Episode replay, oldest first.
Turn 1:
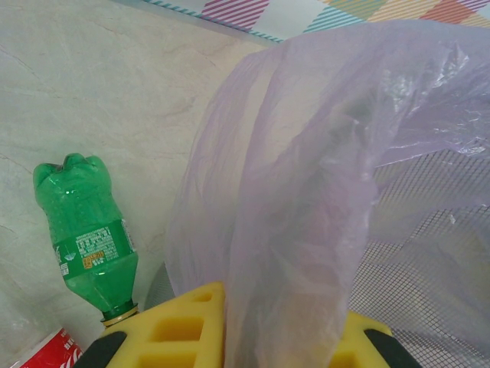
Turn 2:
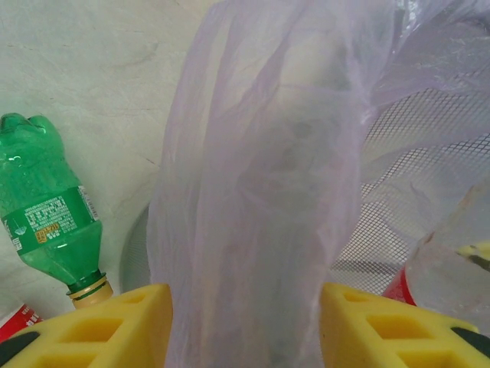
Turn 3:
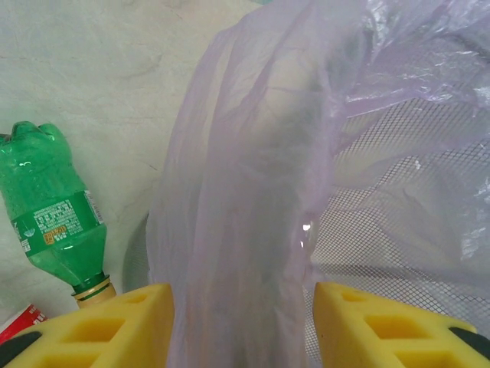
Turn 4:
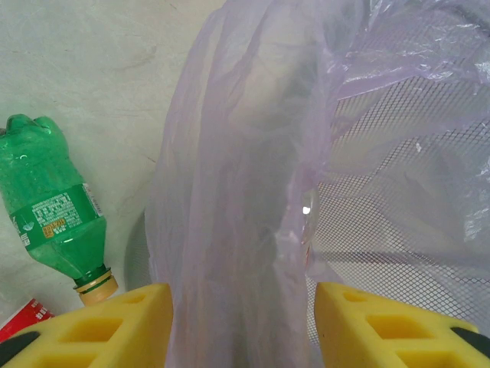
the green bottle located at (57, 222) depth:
22.7 centimetres
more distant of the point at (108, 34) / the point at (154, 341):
The point at (108, 34)
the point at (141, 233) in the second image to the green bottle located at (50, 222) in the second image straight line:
10.0 centimetres
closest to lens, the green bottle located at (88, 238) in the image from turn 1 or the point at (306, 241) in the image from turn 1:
The point at (306, 241) in the image from turn 1
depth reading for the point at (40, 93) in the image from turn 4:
28.7 centimetres
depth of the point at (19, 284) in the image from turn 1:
25.6 centimetres
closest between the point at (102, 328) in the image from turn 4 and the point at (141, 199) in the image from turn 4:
The point at (102, 328) in the image from turn 4
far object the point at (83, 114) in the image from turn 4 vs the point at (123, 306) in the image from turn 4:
The point at (83, 114) in the image from turn 4
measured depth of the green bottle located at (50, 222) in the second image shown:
21.9 centimetres
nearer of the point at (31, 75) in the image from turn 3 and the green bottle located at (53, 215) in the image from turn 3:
The green bottle located at (53, 215) in the image from turn 3
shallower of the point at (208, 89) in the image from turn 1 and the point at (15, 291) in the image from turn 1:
The point at (15, 291) in the image from turn 1
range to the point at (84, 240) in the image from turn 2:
23.6 centimetres
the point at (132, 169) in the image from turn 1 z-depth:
33.0 centimetres
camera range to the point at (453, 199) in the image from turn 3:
21.5 centimetres
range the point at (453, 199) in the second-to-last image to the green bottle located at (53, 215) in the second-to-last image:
29.8 centimetres
